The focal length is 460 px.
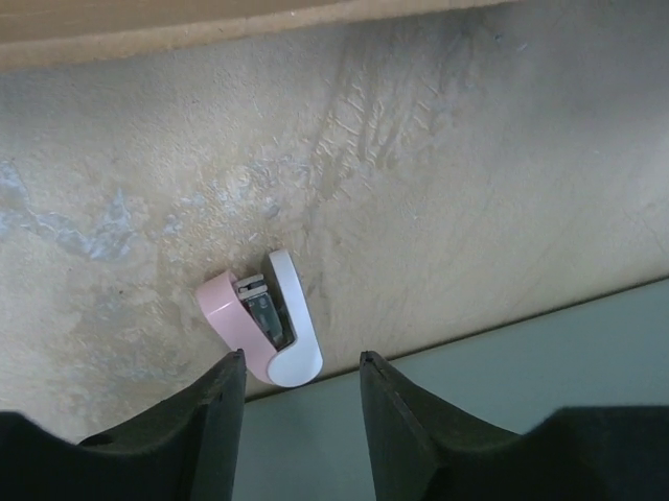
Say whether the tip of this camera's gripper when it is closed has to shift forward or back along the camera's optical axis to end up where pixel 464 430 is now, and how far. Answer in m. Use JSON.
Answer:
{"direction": "back", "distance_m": 0.075}

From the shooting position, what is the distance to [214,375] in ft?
0.352

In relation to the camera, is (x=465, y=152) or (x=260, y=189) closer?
(x=260, y=189)

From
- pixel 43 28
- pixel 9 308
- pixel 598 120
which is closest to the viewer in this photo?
pixel 43 28

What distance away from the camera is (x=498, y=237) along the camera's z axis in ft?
0.807

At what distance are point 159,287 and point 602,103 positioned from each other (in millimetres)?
220

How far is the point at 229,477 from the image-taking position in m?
0.105

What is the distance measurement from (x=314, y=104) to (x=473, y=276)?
13.8cm

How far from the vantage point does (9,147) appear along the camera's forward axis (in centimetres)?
14.4

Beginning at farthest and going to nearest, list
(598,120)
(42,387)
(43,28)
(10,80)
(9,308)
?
(598,120)
(42,387)
(9,308)
(10,80)
(43,28)

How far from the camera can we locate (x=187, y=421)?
7.6cm

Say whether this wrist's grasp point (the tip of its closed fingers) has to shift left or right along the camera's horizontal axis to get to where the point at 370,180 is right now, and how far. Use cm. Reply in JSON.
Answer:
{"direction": "right", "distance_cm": 2.5}

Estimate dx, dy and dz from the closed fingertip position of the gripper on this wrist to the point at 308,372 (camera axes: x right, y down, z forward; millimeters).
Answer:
(-2, 29, 65)

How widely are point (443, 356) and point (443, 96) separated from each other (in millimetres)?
145

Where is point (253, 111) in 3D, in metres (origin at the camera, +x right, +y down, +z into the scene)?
(-0.030, -0.051, 0.165)

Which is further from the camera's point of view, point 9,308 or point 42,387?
point 42,387

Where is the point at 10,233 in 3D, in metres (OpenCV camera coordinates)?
(-0.119, -0.006, 0.159)

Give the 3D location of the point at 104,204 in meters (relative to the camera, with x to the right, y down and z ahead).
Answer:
(-0.086, -0.017, 0.165)

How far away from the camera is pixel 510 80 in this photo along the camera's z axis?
196 millimetres

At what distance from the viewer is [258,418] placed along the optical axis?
0.232 m

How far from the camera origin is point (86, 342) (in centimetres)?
19.6

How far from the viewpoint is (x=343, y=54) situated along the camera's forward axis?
0.542 feet

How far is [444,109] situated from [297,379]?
13.7 cm

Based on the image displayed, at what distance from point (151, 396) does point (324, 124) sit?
160mm

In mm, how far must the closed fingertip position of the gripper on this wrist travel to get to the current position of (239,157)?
74

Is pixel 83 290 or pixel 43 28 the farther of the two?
pixel 83 290

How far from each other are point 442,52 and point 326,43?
1.87 inches
